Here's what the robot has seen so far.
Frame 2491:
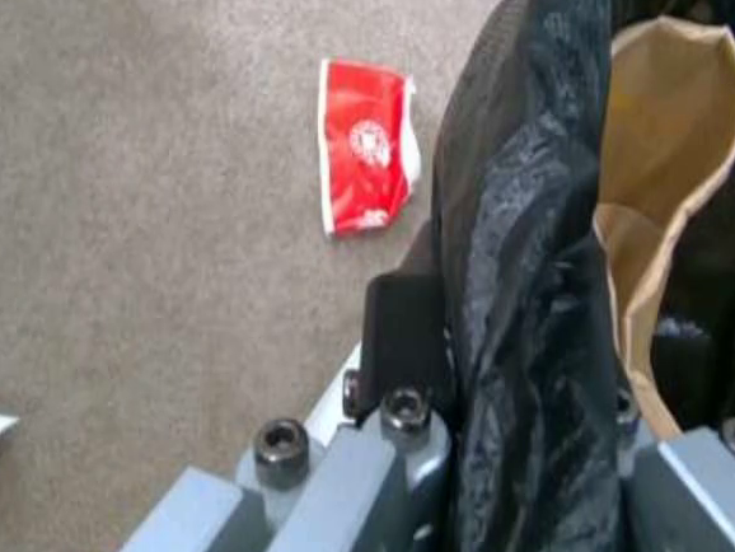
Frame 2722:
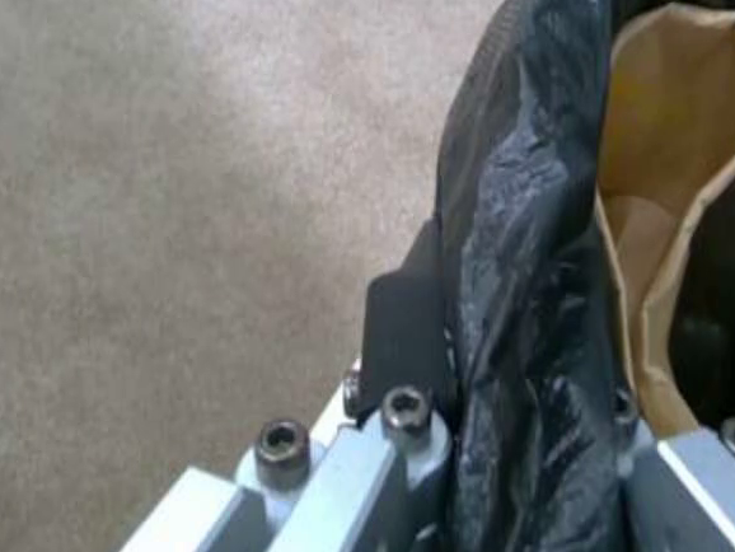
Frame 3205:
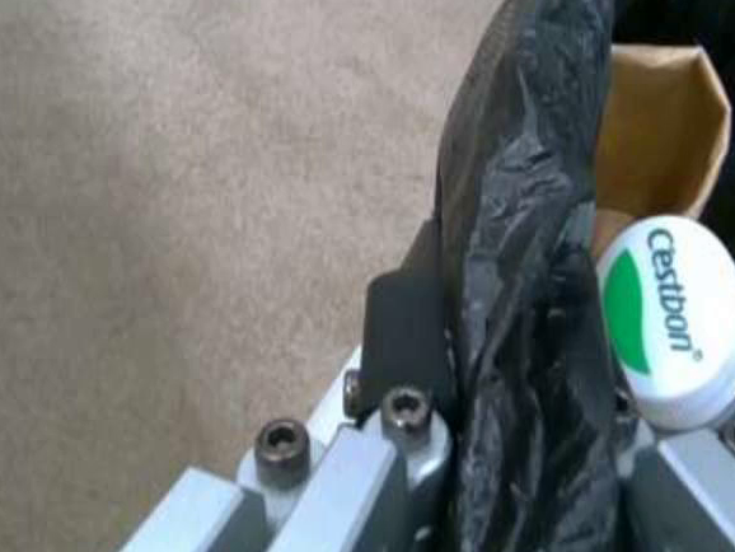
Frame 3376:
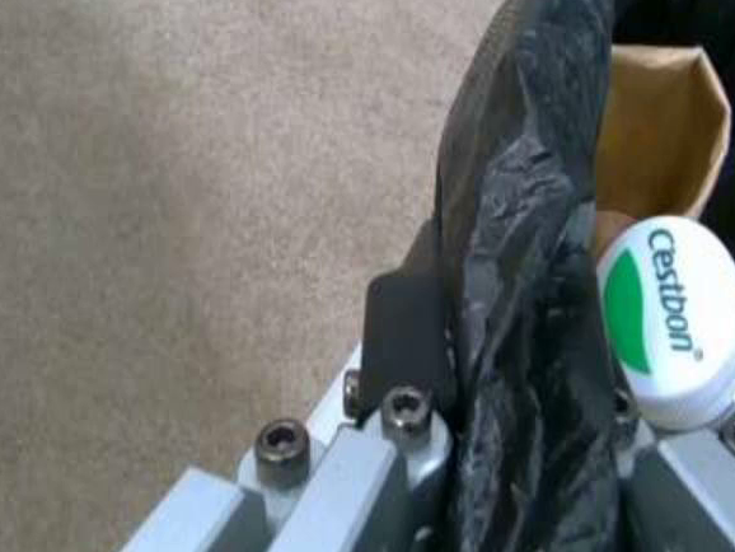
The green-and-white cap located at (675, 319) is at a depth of 0.106 metres.
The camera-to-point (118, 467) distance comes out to 0.433 metres.
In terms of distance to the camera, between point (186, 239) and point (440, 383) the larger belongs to point (186, 239).
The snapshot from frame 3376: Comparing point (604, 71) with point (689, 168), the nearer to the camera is point (604, 71).
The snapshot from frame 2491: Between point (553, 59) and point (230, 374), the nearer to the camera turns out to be point (553, 59).
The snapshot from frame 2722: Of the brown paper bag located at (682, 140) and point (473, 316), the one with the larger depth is the brown paper bag located at (682, 140).
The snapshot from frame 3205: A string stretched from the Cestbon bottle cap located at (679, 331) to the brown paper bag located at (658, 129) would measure 0.047 metres.
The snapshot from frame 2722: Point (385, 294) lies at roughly 0.110 metres from the camera.
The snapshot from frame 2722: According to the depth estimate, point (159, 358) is 0.591 metres from the camera.
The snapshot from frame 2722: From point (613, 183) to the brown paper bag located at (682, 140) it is 0.020 metres.
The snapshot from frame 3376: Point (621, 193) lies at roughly 0.150 metres from the camera.
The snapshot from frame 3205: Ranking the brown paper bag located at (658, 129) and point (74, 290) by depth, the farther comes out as point (74, 290).
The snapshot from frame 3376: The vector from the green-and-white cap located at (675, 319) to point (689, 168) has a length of 0.045 metres.
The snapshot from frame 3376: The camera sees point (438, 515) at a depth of 0.087 metres.
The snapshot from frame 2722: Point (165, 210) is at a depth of 0.695 metres.
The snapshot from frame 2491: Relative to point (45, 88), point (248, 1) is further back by 0.134 metres.
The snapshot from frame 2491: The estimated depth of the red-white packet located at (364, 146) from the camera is 0.610 metres.
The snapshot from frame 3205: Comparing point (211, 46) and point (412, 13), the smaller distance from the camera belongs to point (211, 46).
